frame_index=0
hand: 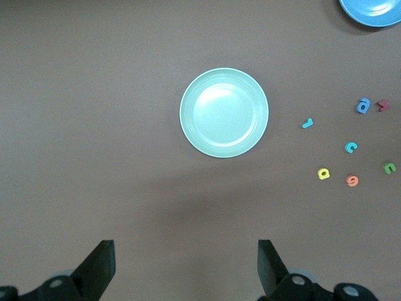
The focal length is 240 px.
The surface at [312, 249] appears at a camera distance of 62 cm.
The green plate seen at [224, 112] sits 56 cm from the camera.
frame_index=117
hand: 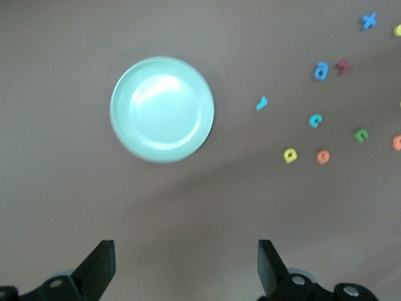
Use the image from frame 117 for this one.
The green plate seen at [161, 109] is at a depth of 48 cm.
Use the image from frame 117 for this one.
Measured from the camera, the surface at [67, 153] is 50 cm away.
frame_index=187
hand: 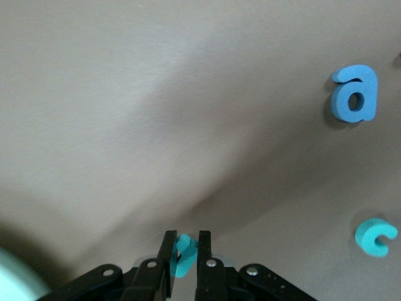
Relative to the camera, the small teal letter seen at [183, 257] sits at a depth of 15 cm.
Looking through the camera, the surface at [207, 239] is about 15 cm away.
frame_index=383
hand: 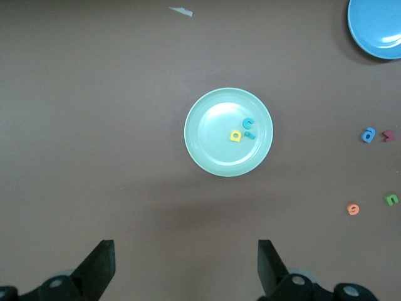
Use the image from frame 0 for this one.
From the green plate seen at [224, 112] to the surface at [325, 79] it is 25 cm.
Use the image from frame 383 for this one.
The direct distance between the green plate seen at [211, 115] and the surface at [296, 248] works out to 39 cm.
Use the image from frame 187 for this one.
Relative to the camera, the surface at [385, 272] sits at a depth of 18 cm.
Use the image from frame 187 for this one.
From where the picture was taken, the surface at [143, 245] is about 17 cm away.
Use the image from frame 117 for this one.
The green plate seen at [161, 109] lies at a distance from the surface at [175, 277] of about 39 cm.
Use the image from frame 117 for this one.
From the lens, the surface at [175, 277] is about 58 cm away.
